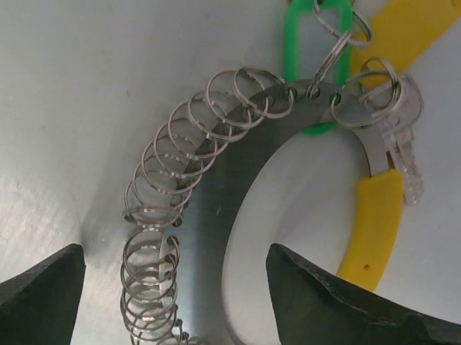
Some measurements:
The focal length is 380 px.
(1) The yellow tag at (410, 23) is the destination. Which way should the green tag at (299, 45) be pushed: left or right?
Solution: right
(2) The green tag at (299, 45) stays put; if you carried the yellow strip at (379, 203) there, would you move it right or left across the image?
Solution: left
(3) Would the fingertips end up beyond the yellow tag at (410, 23) if the gripper moved forward exactly 0.1 metres?
Solution: yes
(4) To get the yellow strip onto the green tag at (299, 45), is the required image direction down or up?
Solution: up
(5) Going by the picture alone, is the yellow tag at (410, 23) up or down from the yellow strip? One word.
Solution: up
(6) If the gripper moves 0.06 metres straight forward, do its fingertips undershoot the position level with the green tag at (299, 45)?
Solution: no
